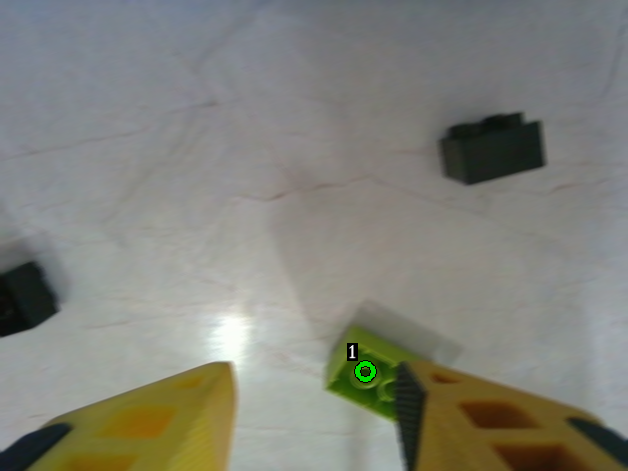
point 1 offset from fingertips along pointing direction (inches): 3
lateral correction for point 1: right
